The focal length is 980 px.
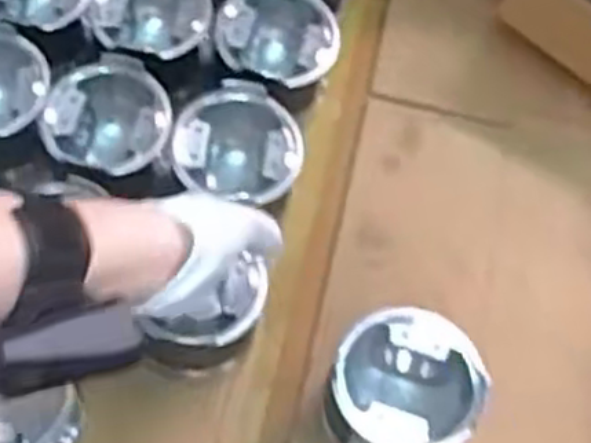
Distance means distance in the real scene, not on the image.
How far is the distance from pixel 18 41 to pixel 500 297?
0.44 meters

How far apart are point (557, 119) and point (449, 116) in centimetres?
9.4

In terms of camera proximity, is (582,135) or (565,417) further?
(582,135)

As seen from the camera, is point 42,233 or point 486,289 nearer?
point 42,233

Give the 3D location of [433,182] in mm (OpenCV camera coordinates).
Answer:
(114, -34, 840)

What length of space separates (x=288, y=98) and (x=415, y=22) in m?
0.21

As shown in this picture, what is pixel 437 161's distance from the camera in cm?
84.6

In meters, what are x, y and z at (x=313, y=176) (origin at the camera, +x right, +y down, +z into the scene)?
(0.014, -0.038, 0.834)

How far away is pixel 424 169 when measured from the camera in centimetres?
84.3

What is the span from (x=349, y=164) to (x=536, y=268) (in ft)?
0.56

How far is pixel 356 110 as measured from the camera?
0.86 m

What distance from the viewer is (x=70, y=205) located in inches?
19.12

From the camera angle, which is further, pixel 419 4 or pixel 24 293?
pixel 419 4

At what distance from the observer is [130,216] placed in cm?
51.3

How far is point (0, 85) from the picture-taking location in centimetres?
78.0

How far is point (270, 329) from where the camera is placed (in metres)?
0.80

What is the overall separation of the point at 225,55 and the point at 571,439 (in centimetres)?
39.1

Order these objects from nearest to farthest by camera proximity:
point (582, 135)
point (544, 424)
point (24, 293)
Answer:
point (24, 293) < point (544, 424) < point (582, 135)

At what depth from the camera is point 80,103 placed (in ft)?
2.41

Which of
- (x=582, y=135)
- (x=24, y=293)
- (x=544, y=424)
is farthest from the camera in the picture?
(x=582, y=135)

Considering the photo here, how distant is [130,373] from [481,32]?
0.43m

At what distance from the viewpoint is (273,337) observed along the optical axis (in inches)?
31.17

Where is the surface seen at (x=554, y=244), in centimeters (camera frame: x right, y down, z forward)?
(21.0, 1.8, 83.4)
